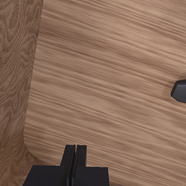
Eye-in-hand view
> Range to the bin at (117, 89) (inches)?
about 6.0 inches
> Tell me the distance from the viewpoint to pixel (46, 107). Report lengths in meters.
about 0.168 meters
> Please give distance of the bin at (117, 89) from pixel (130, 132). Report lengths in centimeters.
about 4.3 centimeters
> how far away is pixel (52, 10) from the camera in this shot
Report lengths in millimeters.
about 129 millimeters
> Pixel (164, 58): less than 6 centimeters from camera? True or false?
false
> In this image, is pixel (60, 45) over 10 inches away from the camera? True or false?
false
